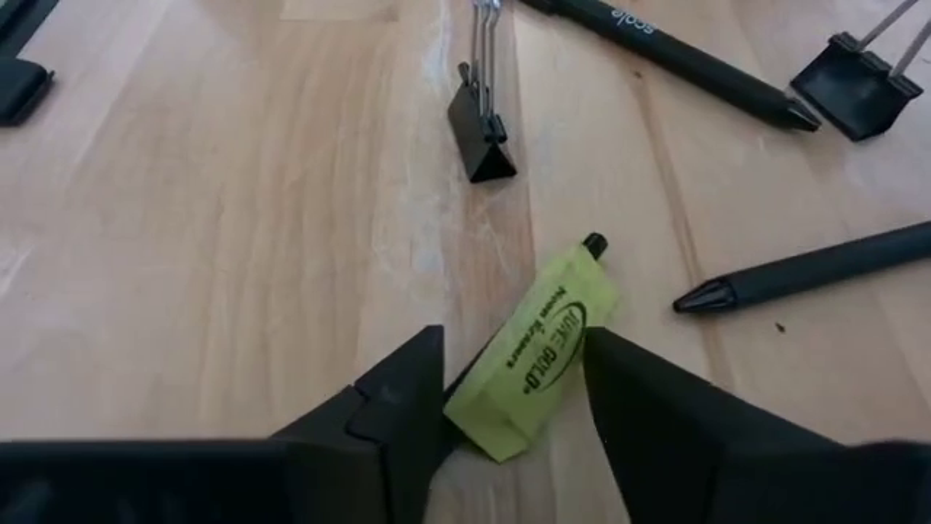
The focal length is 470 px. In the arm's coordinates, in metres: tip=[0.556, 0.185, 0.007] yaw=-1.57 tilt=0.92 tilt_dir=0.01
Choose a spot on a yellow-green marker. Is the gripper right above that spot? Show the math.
Yellow-green marker: pixel (534, 357)
Spot straight below the gripper: (512, 344)
Offset right in the image ≈ 0.004 m
Offset up in the image ≈ -0.005 m
Image right, in the arm's axes = (cos(yaw), sin(yaw)) = (cos(-1.57), sin(-1.57)) = (0.001, -1.000)
Image up, in the arm's axes = (-sin(yaw), cos(yaw)) = (1.000, 0.001)
Move = offset right * image right + offset up * image up = 0.004 * (0.001, -1.000) + (-0.005) * (1.000, 0.001) = (-0.005, -0.004) m
Goal = tip + move = (0.556, 0.185) + (-0.005, -0.004) = (0.551, 0.181) m
Distance to move = sqrt((-0.005)^2 + (-0.004)^2) = 0.006 m
Lined up (within 0.02 m)? 0.006 < 0.02, so yes
